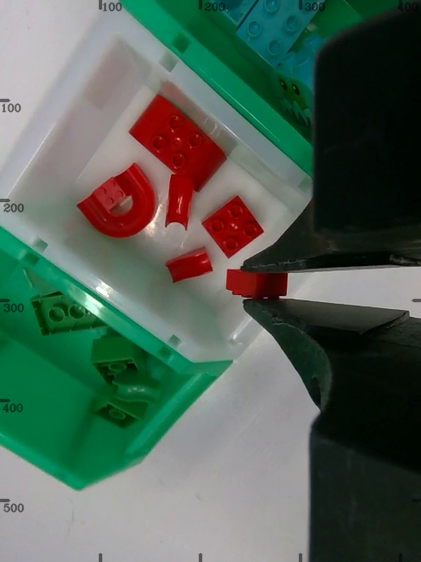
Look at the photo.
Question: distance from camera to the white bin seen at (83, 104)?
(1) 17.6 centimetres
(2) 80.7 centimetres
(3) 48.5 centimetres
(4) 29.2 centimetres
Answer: (1) 17.6 centimetres

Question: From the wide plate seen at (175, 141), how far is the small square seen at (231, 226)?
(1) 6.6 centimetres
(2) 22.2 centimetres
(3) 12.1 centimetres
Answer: (1) 6.6 centimetres

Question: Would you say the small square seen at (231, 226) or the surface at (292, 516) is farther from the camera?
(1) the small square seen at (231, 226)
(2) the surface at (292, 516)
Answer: (2) the surface at (292, 516)

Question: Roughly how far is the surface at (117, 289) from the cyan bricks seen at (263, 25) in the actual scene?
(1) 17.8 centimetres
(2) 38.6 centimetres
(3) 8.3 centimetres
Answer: (1) 17.8 centimetres

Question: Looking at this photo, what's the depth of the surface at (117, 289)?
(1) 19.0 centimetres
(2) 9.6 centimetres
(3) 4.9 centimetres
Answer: (1) 19.0 centimetres

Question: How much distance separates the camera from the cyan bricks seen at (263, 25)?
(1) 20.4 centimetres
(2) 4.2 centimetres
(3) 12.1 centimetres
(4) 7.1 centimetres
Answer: (1) 20.4 centimetres

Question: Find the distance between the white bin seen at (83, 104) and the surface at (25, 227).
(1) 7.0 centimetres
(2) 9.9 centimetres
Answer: (1) 7.0 centimetres

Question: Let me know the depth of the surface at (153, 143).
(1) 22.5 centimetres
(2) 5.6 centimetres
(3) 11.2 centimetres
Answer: (1) 22.5 centimetres

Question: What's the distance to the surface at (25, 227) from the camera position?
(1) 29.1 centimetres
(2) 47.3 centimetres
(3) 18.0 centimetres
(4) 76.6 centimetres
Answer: (3) 18.0 centimetres

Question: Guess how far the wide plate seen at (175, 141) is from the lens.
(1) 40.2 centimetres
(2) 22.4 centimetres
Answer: (2) 22.4 centimetres

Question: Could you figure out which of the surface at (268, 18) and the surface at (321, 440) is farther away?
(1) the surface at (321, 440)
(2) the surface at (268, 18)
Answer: (2) the surface at (268, 18)

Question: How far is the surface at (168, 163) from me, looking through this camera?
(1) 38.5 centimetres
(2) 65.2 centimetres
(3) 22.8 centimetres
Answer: (3) 22.8 centimetres

